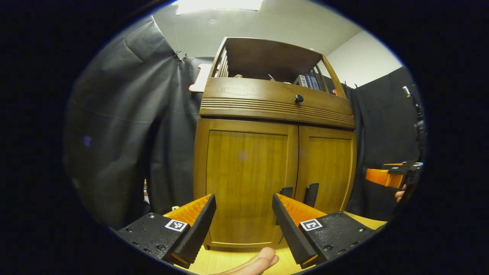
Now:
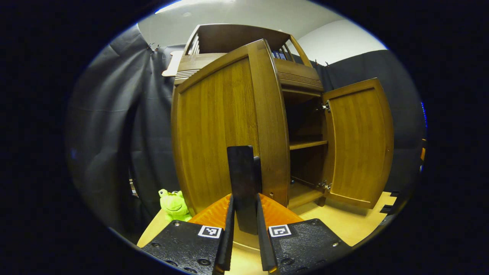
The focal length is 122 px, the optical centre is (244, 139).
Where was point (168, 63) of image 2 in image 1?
[195, 77]
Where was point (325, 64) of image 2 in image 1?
[354, 86]
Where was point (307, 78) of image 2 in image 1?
[339, 113]
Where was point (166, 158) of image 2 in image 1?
[185, 174]
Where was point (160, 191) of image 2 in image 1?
[174, 208]
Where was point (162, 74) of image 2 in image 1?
[190, 88]
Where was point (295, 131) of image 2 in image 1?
hidden
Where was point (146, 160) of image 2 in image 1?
[165, 173]
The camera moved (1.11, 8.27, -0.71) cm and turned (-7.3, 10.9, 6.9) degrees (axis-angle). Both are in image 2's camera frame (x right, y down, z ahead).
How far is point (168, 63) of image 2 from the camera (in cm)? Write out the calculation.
Match in image 1: (195, 77)
Lens distortion: too large to triangulate
Estimated depth ≈ 58.3 cm
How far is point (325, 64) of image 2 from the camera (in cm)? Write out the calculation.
Match in image 1: (354, 86)
Lens distortion: too large to triangulate
Estimated depth ≈ 82.9 cm
